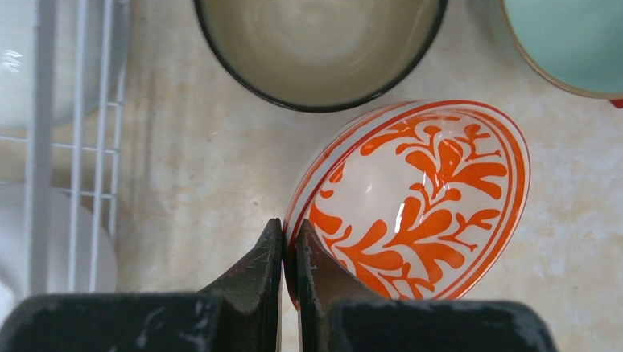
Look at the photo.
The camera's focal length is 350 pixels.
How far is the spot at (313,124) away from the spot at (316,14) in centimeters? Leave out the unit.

7.0

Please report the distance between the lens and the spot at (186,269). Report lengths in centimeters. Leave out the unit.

25.1

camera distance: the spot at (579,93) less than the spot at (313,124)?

Yes.

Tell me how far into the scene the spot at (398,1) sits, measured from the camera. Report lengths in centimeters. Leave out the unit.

19.6

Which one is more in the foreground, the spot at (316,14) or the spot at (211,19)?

spot at (211,19)

